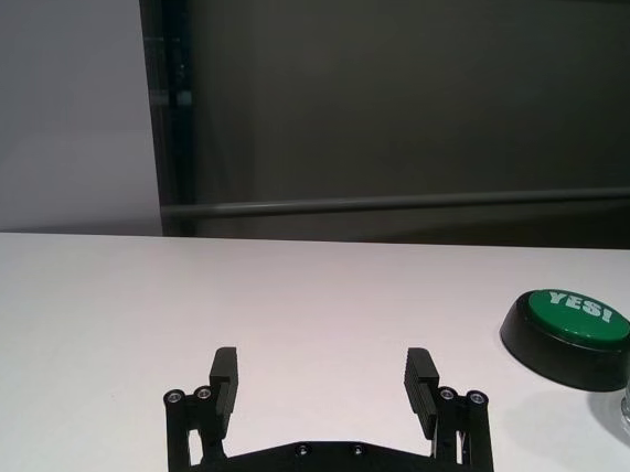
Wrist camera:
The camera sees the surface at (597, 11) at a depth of 61.0 centimetres.
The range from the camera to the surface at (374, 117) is 58.4 centimetres.
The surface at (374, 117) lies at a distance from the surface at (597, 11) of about 34.5 centimetres.
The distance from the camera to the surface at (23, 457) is 21.0 centimetres.
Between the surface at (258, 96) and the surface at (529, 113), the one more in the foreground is the surface at (258, 96).
